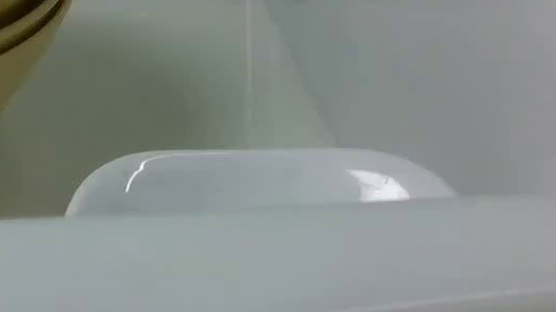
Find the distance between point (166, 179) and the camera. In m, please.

0.302 metres

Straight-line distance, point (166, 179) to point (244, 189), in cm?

2.5 centimetres

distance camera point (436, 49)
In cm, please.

35.3 centimetres

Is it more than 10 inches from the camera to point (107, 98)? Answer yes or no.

Yes

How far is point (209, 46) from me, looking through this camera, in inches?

21.7 inches

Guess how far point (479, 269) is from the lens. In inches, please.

5.8 inches

